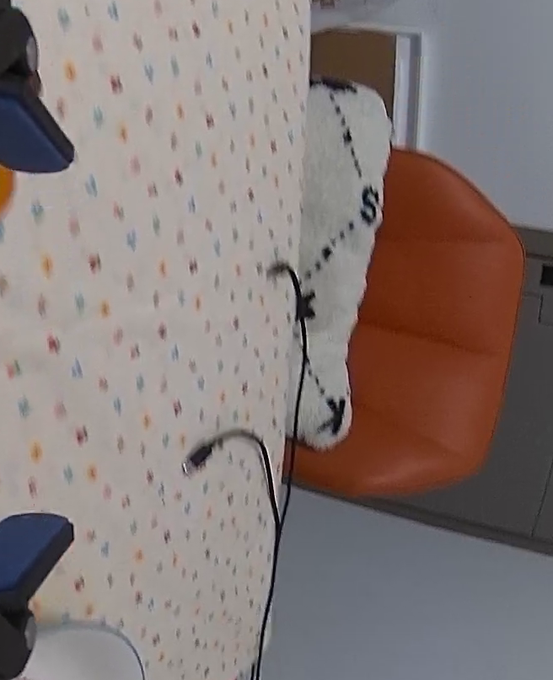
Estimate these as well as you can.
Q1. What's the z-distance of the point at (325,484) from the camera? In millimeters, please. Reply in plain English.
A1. About 789 mm.

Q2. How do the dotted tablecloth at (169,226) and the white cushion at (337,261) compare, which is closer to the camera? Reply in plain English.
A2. The dotted tablecloth is in front.

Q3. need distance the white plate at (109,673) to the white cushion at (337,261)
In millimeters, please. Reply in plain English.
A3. It comes to 577 mm.

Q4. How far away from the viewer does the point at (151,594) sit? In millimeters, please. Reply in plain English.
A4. 394 mm or so.

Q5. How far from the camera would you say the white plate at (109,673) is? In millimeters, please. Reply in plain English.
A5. 310 mm from the camera.

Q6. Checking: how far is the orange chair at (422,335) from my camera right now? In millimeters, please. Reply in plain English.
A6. Maybe 883 mm.

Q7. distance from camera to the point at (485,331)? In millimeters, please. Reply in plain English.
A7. Depth: 875 mm.

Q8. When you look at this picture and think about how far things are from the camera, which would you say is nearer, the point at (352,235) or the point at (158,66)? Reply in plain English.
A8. The point at (158,66), it seems.

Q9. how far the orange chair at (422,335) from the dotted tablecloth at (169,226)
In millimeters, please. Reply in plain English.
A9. The distance is about 607 mm.

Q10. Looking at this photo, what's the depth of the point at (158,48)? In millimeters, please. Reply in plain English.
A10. Roughly 302 mm from the viewpoint.

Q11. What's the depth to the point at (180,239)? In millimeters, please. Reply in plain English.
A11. 354 mm.

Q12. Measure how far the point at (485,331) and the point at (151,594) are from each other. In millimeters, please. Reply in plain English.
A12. The distance is about 642 mm.

